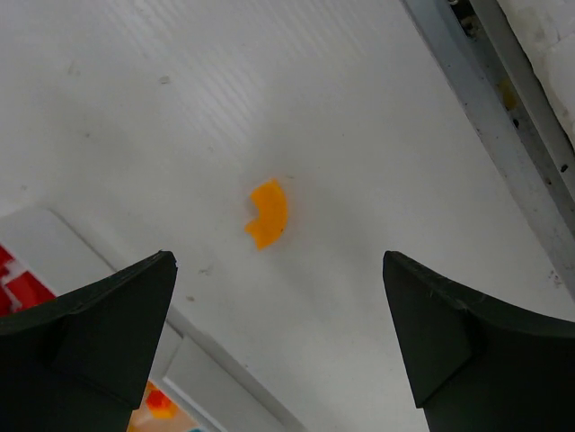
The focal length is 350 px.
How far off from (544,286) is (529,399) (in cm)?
18.5

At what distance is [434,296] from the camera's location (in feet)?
0.321

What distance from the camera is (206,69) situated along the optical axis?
0.180m

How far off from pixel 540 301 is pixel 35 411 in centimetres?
25.2

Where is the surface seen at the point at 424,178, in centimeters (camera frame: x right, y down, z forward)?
(7.3, -2.3, 19.1)

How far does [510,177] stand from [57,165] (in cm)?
26.2

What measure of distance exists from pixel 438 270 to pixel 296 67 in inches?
5.64

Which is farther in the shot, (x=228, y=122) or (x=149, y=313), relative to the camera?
(x=228, y=122)

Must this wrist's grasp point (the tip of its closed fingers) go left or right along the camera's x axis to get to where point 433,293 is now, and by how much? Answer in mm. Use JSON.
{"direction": "right", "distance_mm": 46}

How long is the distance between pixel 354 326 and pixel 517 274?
105mm

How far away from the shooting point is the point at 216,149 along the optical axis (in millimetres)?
197

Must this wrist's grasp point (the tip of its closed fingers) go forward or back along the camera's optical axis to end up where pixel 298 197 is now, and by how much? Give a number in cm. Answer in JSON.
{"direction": "forward", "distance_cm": 5.4}

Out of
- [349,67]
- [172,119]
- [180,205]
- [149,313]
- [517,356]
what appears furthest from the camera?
[180,205]

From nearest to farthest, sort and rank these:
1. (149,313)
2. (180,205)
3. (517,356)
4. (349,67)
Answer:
(517,356), (149,313), (349,67), (180,205)

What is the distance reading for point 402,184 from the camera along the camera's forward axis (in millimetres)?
194

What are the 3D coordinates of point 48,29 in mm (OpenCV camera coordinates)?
(-125, -99, 180)

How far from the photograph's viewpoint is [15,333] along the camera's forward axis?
68 millimetres

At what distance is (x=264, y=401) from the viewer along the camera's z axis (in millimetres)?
279

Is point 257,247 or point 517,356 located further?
point 257,247

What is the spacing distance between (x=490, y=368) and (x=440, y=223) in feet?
0.462

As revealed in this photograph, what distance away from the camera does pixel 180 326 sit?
0.836 ft

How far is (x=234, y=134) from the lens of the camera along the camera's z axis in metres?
0.192

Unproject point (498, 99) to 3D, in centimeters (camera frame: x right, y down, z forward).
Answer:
(10.3, -6.0, 17.2)

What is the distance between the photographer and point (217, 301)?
24.3 centimetres

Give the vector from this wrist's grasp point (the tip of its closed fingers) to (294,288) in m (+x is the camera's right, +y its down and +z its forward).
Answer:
(0.009, 0.028, 0.081)

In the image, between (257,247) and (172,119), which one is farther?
(257,247)

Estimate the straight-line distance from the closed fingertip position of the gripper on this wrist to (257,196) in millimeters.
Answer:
63
